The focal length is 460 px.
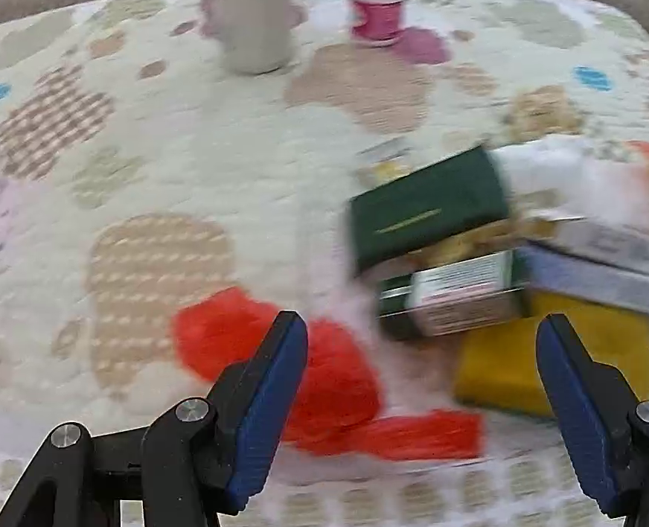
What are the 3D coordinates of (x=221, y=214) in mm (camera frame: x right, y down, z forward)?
(-62, -28, 270)

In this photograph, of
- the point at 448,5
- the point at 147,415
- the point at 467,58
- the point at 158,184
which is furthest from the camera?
the point at 448,5

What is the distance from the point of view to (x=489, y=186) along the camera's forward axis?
0.206 m

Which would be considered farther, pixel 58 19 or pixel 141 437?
pixel 58 19

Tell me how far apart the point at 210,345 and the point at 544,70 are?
1.192ft

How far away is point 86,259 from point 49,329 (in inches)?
1.92

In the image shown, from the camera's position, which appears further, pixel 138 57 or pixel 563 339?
pixel 138 57

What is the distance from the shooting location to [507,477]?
0.596 feet

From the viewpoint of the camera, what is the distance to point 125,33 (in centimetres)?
39.7

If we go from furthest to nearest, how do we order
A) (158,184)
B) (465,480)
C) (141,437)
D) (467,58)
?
(467,58) → (158,184) → (465,480) → (141,437)

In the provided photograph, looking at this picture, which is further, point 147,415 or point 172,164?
point 172,164

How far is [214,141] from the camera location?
12.00 inches

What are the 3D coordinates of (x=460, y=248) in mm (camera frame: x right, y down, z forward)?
(67, -7, 221)

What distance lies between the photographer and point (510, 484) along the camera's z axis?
179 mm

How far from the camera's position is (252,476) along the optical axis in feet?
0.261

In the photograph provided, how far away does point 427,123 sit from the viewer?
312 millimetres

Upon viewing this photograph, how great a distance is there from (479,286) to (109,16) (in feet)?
1.585

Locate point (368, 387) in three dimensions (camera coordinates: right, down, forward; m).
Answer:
(0.016, 0.048, 0.174)

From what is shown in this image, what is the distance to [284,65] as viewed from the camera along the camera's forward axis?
35.3 cm

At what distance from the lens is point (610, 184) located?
0.240 metres

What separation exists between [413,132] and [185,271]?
0.587ft

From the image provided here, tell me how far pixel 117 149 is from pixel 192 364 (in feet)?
0.588

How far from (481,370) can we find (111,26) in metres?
0.477
